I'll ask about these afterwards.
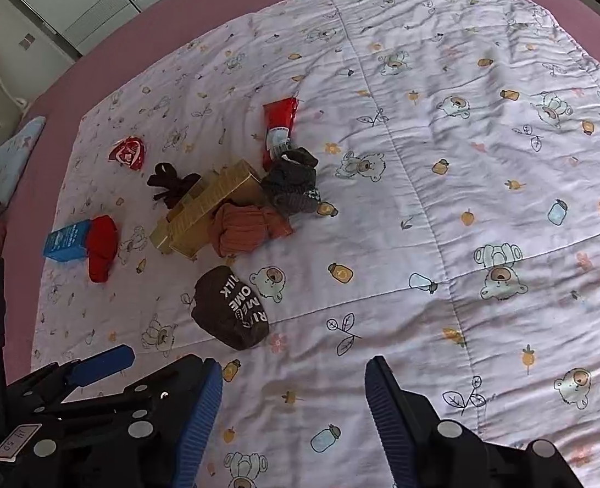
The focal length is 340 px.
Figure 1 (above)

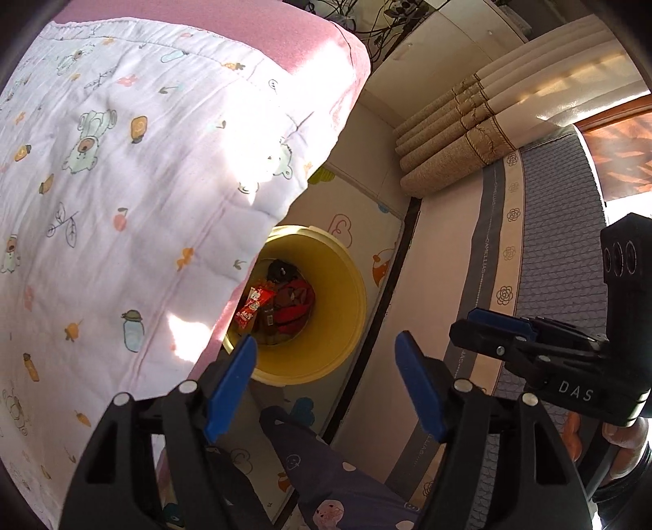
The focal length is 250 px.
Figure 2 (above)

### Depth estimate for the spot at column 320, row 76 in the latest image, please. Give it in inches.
8.1 inches

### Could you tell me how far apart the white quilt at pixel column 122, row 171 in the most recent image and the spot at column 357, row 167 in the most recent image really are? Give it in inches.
32.7 inches

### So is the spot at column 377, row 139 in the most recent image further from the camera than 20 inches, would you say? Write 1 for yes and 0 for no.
1

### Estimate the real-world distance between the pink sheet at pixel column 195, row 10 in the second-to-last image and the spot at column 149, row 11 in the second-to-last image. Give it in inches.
21.5 inches

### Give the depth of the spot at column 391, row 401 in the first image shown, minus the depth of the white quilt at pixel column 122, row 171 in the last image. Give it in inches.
-0.9 inches

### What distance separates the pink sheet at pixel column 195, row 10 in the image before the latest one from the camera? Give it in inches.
32.8 inches

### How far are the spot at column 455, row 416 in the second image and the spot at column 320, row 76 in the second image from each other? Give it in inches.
11.8 inches

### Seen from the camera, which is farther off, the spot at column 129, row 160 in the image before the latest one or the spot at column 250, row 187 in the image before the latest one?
The spot at column 129, row 160 in the image before the latest one

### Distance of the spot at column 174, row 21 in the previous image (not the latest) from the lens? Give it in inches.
34.1 inches

